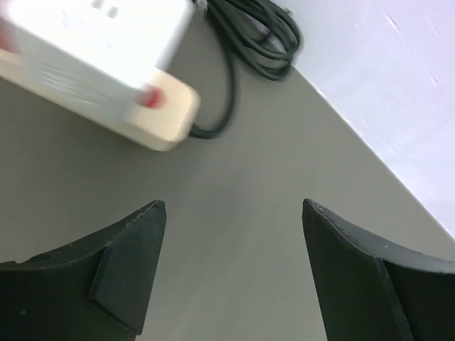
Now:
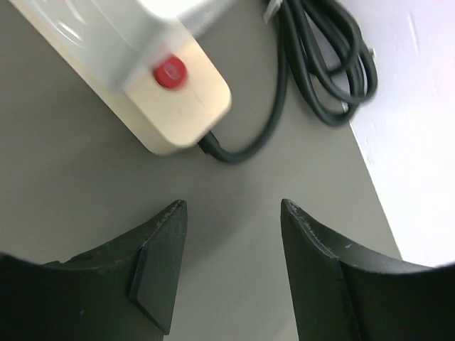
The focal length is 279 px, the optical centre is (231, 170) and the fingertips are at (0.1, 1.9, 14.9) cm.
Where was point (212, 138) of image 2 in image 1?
[193, 127]
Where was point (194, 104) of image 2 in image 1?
[176, 111]
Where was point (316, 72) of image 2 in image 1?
[250, 45]
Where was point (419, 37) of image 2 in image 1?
out of view
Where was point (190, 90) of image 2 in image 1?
[171, 102]
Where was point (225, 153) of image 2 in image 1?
[206, 132]
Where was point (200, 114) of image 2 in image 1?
[181, 115]
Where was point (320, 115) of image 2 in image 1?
[266, 75]
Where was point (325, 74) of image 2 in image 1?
[257, 44]
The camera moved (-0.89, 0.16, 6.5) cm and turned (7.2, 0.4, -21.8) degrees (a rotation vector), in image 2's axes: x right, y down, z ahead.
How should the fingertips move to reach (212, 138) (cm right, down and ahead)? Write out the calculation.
In image 1: (193, 127)
Lens distortion: small, but the point shifts too little to triangulate reliably
Depth: about 16.2 cm
Right of the camera = (x - centre x) * depth / focal length = (212 - 231) * 16.2 / 279 = -1.1 cm
Down from the camera = (y - centre y) * depth / focal length = (138 - 170) * 16.2 / 279 = -1.9 cm
Offset = (right, down, depth) - fingertips = (-1.1, -1.9, 16.2) - (0.1, 1.9, 14.9) = (-1.2, -3.8, 1.3) cm
Between the fingers? no
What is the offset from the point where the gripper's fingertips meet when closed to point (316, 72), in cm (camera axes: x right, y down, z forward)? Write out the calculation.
In image 1: (250, 45)
Lens distortion: small
With the camera's turn undone = (250, 45) rotated by (-7.2, -0.4, 21.8) degrees = (284, 99)
Parallax in x = 284 - 316 = -32 px
Pixels from centre = 284 - 231 = 53 px
Depth = (focal length * move right - pixels from centre * move ahead) / parallax = (279 * (-0.89) - 53 * 6.5) / (-32) = (-248.31 - 344.5) / (-32) = -592.81 / (-32) = 18.5 cm
Right of the camera = (x - centre x) * depth / focal length = (316 - 231) * 18.5 / 279 = 5.6 cm
Down from the camera = (y - centre y) * depth / focal length = (72 - 170) * 18.5 / 279 = -6.5 cm
Offset = (right, down, depth) - fingertips = (5.6, -6.5, 18.5) - (0.1, 1.9, 14.9) = (5.5, -8.4, 3.6) cm
Between the fingers? no
